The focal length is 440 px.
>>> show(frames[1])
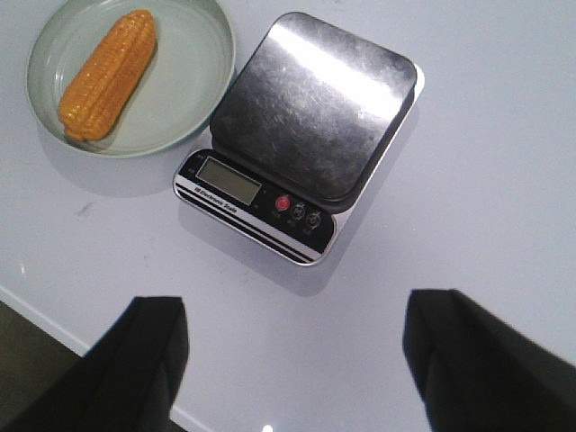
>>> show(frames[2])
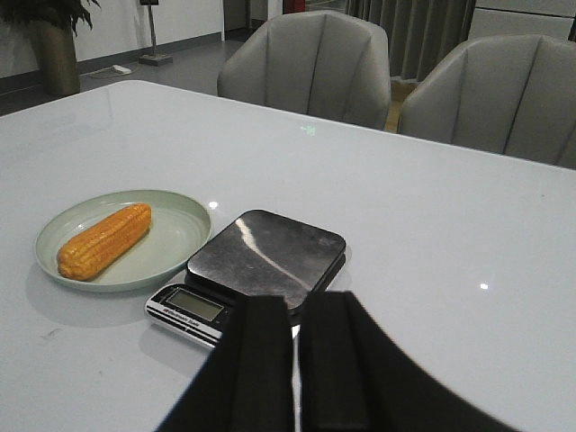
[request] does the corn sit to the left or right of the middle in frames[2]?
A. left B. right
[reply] A
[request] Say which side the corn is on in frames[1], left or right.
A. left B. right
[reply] A
